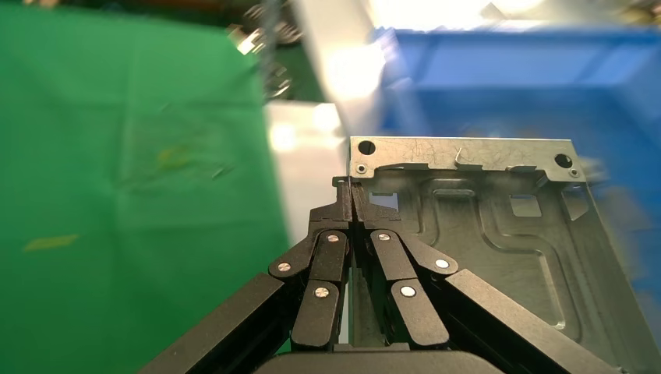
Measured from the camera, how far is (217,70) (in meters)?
0.71

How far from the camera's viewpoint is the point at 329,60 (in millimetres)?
434

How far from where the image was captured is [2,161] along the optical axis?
456 mm

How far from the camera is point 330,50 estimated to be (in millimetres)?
448
